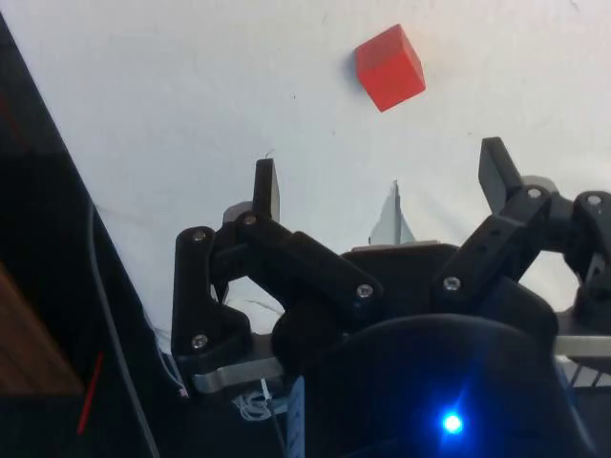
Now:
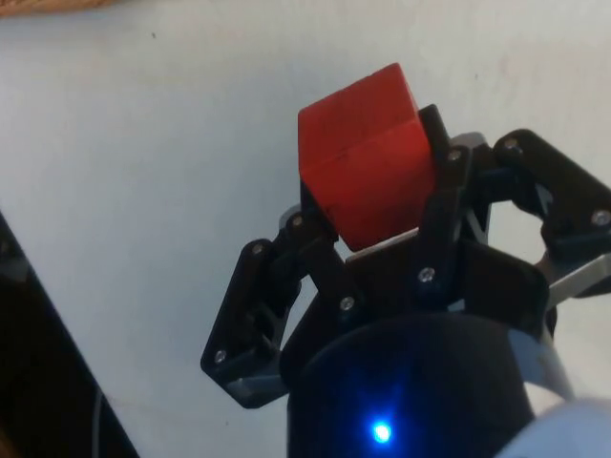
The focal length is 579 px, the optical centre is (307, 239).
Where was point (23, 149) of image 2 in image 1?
[64, 38]
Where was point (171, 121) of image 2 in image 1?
[187, 23]
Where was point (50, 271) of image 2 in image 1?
[76, 138]
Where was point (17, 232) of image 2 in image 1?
[52, 105]
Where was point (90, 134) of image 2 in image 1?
[121, 29]
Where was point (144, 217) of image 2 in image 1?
[159, 97]
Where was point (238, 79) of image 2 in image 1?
out of view
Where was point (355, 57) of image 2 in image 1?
out of view
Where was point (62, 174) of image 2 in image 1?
[95, 60]
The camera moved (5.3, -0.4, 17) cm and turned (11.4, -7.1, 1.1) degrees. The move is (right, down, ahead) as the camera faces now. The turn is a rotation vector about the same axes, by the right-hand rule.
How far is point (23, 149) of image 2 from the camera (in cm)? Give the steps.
Same point in image 1: (64, 38)
Lens distortion: small
With the camera's turn undone = (64, 38) rotated by (-11.4, 7.1, -1.1) degrees = (151, 169)
Parallax in x = 151 − 23 = 128 px
Pixels from centre = 151 − 307 = -156 px
Depth = (focal length × move right − pixels from centre × move ahead) ÷ parallax = (579 × 5.3 − (-156) × 17) ÷ 128 = (3068.7 − (-2652)) ÷ 128 = 5720.7 ÷ 128 = 44.7 cm
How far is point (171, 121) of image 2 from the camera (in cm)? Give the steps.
Same point in image 1: (187, 23)
Lens distortion: small
With the camera's turn undone = (187, 23) rotated by (-11.4, 7.1, -1.1) degrees = (262, 151)
Parallax in x = 262 − 171 = 91 px
Pixels from centre = 262 − 307 = -45 px
Depth = (focal length × move right − pixels from centre × move ahead) ÷ parallax = (579 × 5.3 − (-45) × 17) ÷ 91 = (3068.7 − (-765)) ÷ 91 = 3833.7 ÷ 91 = 42.1 cm
